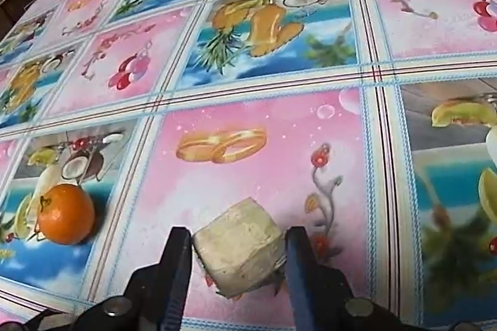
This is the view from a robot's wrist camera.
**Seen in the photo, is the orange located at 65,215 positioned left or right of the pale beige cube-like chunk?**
left

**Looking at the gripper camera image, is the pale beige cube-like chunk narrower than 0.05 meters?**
Yes

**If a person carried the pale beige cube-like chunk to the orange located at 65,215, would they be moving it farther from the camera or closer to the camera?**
farther

